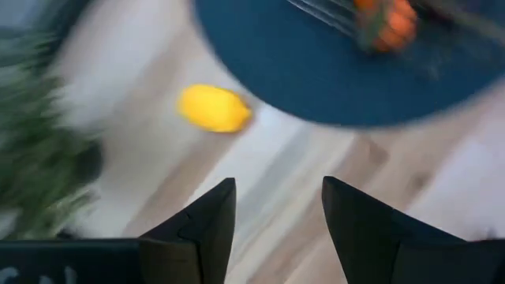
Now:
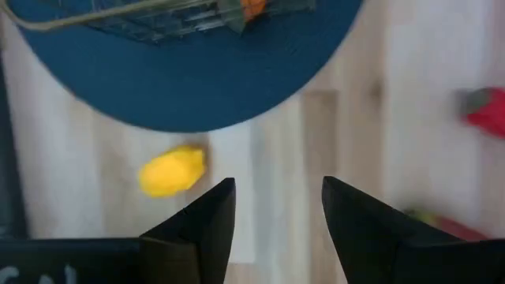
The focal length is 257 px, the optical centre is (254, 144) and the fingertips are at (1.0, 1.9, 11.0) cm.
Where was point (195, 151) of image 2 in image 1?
[244, 107]
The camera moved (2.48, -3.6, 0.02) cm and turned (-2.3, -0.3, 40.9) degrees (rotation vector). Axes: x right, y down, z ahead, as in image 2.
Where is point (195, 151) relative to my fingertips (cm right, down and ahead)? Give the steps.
Match in image 1: (244, 107)
Lens distortion: small
Corrected for the turn = (244, 107) rotated by (2.3, 0.3, -40.9) degrees = (220, 113)
Disparity in y = 113 − 151 = -38 px
Pixels from centre = 113 − 144 = -31 px
Depth = (focal length × move down − pixels from centre × move ahead) ÷ disparity = (257 × (-3.6) − (-31) × 0.02) ÷ (-38) = (-925.2 − (-0.62)) ÷ (-38) = -924.58 ÷ (-38) = 24.3 cm
Right of the camera = (x − centre x) × depth ÷ focal length = (195 − 254) × 24.3 ÷ 257 = -5.6 cm
Down from the camera = (y − centre y) × depth ÷ focal length = (151 − 144) × 24.3 ÷ 257 = 0.7 cm
Offset = (right, down, depth) − fingertips = (-5.6, 0.7, 24.3) − (1.0, 1.9, 11.0) = (-6.6, -1.2, 13.3) cm
Would the fingertips close on that exact spot? no
